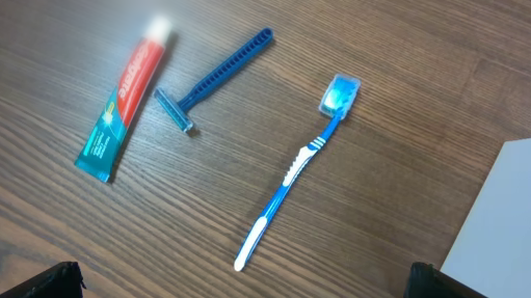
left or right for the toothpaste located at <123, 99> left
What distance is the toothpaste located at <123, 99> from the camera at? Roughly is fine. about 277 millimeters
